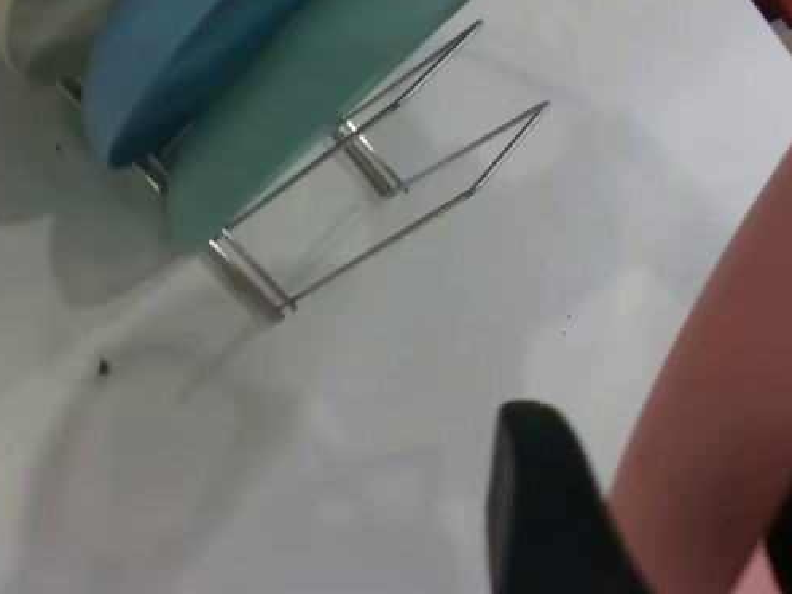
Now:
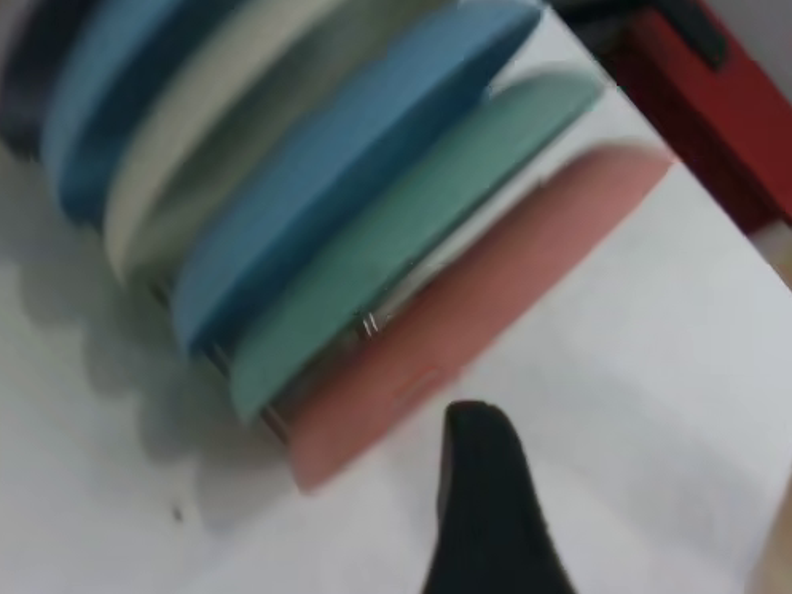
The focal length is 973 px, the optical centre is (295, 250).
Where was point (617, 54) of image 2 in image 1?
out of view
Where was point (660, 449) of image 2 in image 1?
[679, 268]
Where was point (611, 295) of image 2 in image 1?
[628, 91]
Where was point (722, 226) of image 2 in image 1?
[752, 9]
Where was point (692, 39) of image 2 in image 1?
out of view
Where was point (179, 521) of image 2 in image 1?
[114, 378]
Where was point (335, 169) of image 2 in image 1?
out of view
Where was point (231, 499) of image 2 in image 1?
[180, 348]
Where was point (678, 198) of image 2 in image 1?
out of view
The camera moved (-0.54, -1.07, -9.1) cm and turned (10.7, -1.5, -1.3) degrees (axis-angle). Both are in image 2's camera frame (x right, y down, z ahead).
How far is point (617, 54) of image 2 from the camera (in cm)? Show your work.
Same point in image 1: out of view, so can't triangulate
Estimated depth ~ 169.6 cm
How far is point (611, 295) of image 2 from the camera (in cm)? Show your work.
Same point in image 1: (628, 91)
Lens distortion: small
Without the rotation = (628, 91) rotated by (-10.7, 1.5, 1.3) degrees = (654, 281)
Parallax in x = 654 - 611 = 43 px
Pixels from centre = 654 - 295 = 359 px
Depth = (focal length * move right - pixels from centre * move ahead) / parallax = (973 * (-0.54) - 359 * (-9.1)) / 43 = (-525.42 - (-3266.9)) / 43 = 2741.48 / 43 = 63.8 cm
